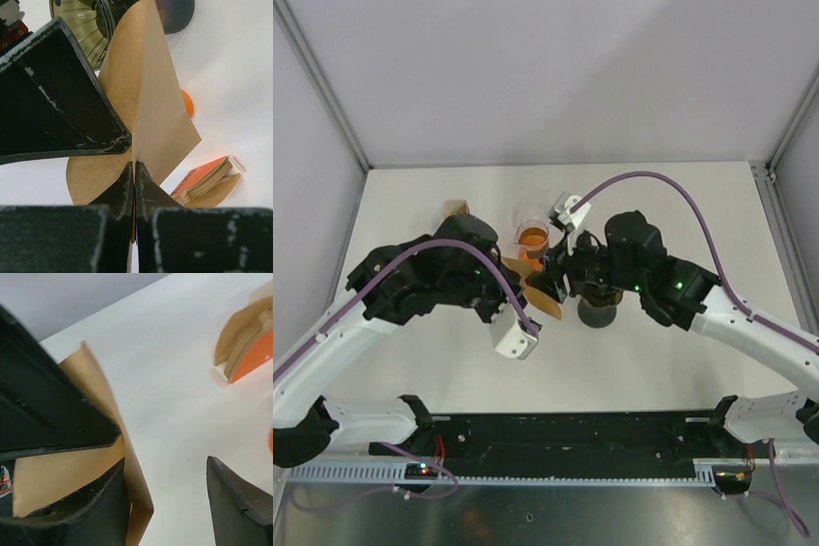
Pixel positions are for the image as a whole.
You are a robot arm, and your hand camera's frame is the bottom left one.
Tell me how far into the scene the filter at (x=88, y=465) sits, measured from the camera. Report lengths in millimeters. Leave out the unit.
143

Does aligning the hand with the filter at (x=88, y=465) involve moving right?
no

